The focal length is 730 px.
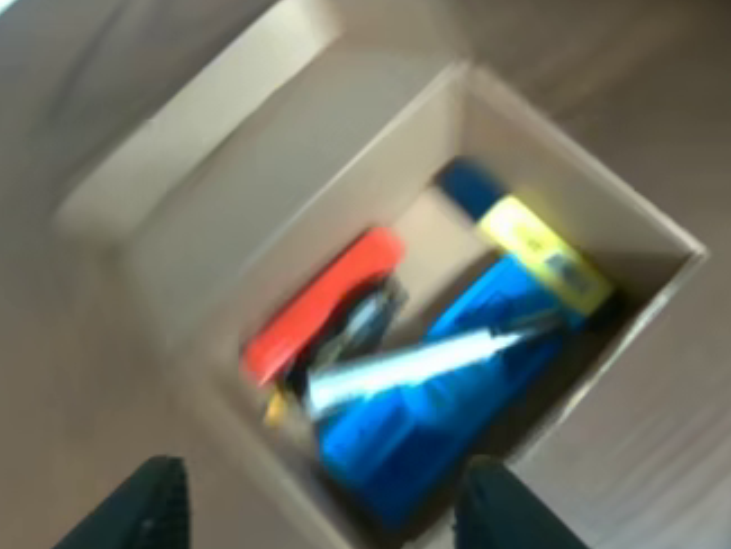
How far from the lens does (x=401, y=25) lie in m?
0.463

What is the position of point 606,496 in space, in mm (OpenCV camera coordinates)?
(120, 110, 380)

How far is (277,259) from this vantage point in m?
0.342

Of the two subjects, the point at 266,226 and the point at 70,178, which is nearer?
the point at 266,226

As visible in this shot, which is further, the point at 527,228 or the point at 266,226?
the point at 527,228

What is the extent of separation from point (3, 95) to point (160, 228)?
18.2 cm

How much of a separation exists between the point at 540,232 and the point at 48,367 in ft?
0.953

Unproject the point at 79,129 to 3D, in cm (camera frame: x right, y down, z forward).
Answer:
(-18.7, -9.5, 46.1)

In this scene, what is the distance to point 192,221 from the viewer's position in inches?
14.87

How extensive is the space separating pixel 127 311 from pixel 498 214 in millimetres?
220

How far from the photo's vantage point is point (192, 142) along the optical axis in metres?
0.427

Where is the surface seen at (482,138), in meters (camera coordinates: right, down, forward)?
(0.060, -0.071, 0.379)

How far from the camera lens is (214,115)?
43.0 cm

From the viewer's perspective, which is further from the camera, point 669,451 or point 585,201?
point 669,451

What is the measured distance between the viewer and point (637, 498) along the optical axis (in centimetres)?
37.8

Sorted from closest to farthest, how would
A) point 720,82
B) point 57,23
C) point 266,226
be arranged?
point 266,226, point 720,82, point 57,23

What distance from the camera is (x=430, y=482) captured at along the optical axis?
0.367 metres

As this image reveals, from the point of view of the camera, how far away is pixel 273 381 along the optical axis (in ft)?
1.273

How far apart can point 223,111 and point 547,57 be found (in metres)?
0.200

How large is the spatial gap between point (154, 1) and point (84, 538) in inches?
18.96

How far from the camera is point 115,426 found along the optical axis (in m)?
0.406

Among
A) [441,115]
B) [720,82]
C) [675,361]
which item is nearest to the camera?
[441,115]

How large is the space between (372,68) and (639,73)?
0.172 m
